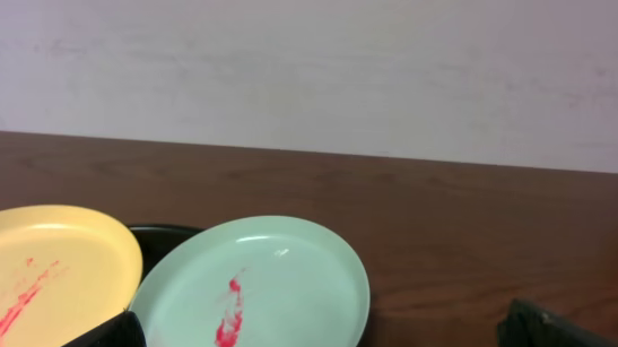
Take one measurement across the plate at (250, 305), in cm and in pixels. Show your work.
Real size ~ 17.4 cm
Edge pixels: (133, 311), (367, 311)
Size in the image = 367 - 133 = 234 px
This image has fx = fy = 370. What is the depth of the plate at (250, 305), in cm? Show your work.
Depth = focal length * real size / size in the image = 370 * 17.4 / 234 = 27.5 cm
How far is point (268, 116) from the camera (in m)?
0.61
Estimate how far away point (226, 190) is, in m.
0.48
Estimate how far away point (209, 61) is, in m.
0.57
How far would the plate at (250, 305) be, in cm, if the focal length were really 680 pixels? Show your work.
Depth = focal length * real size / size in the image = 680 * 17.4 / 234 = 50.6 cm
